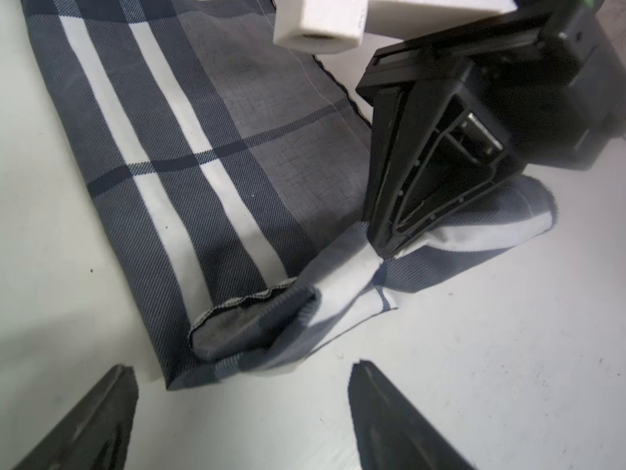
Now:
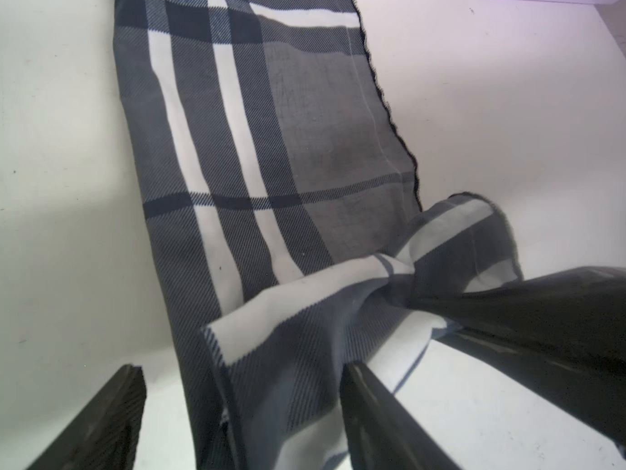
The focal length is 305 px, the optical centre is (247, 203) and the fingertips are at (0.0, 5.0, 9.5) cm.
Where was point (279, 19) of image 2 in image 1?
out of view
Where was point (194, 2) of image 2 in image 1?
out of view
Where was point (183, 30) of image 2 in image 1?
[96, 14]
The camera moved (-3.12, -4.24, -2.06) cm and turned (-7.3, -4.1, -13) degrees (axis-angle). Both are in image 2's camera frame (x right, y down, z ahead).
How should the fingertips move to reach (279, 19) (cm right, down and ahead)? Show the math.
Match in image 1: out of view, so can't triangulate
Estimated depth: about 24.1 cm
Right of the camera: about 2.6 cm
Down from the camera: about -13.7 cm
From the fingertips = (right, down, depth) - fingertips = (2.6, -13.7, 24.1) - (0.0, 5.0, 9.5) = (2.6, -18.7, 14.6) cm
If I closed now, would that point be between the fingertips? no
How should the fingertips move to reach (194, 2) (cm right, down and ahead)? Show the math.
Match in image 1: out of view, so can't triangulate
Estimated depth: about 21.1 cm
Right of the camera: about -3.6 cm
Down from the camera: about -13.0 cm
From the fingertips = (right, down, depth) - fingertips = (-3.6, -13.0, 21.1) - (0.0, 5.0, 9.5) = (-3.6, -18.0, 11.6) cm
If I closed now, would that point be between the fingertips? no
